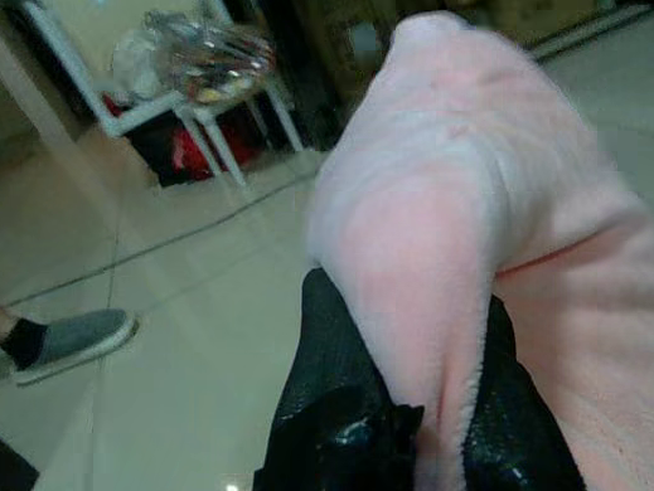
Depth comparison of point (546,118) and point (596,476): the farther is point (546,118).
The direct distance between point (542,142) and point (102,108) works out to 172.5 cm.
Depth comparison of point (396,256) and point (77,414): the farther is point (77,414).
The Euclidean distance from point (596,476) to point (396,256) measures 6.3 cm.
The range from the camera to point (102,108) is 162.9 cm.
